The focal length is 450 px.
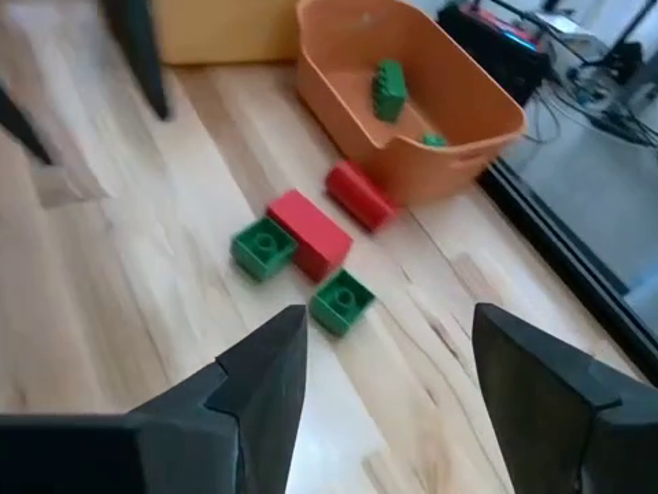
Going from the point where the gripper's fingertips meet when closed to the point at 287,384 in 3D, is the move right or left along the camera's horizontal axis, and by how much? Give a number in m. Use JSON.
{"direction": "left", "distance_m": 0.023}

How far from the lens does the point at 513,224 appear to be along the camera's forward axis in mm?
414

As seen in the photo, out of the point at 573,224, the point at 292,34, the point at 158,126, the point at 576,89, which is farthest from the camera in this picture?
the point at 576,89

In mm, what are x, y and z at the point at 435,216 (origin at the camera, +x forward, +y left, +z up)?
(393, -95, 27)

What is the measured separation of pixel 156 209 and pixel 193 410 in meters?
0.286

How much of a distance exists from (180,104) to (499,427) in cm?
38.2

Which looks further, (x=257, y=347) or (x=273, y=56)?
(x=273, y=56)

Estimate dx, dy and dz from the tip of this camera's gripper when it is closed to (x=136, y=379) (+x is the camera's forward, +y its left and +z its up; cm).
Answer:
(14.3, 12.3, -5.5)

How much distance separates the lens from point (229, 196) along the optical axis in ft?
1.139

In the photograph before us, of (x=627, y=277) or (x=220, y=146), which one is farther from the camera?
(x=627, y=277)

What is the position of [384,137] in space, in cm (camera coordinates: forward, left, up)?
(43.6, -5.5, 10.7)

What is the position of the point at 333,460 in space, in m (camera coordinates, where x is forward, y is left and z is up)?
(0.252, -0.003, -0.122)

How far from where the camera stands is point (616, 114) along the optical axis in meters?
2.613

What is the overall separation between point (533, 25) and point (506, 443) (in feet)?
8.043

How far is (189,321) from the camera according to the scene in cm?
27.9

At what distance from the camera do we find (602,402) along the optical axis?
5.8 centimetres

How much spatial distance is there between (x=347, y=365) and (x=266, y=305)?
0.067m

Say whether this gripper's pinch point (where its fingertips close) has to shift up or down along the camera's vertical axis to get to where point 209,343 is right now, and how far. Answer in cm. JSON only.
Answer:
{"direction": "down", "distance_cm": 4.0}

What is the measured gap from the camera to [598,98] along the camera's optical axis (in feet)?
8.936

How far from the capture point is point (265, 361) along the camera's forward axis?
7.6 cm

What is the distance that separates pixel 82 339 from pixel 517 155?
7.170ft

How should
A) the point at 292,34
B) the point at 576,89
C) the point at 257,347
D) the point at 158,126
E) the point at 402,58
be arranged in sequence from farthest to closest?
the point at 576,89 → the point at 402,58 → the point at 292,34 → the point at 158,126 → the point at 257,347

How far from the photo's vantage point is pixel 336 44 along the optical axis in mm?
443

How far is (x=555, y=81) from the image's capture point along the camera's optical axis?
269.8cm

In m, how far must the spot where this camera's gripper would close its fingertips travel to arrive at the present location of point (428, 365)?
0.212

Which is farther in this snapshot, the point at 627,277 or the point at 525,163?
the point at 525,163

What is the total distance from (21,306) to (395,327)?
0.232 metres
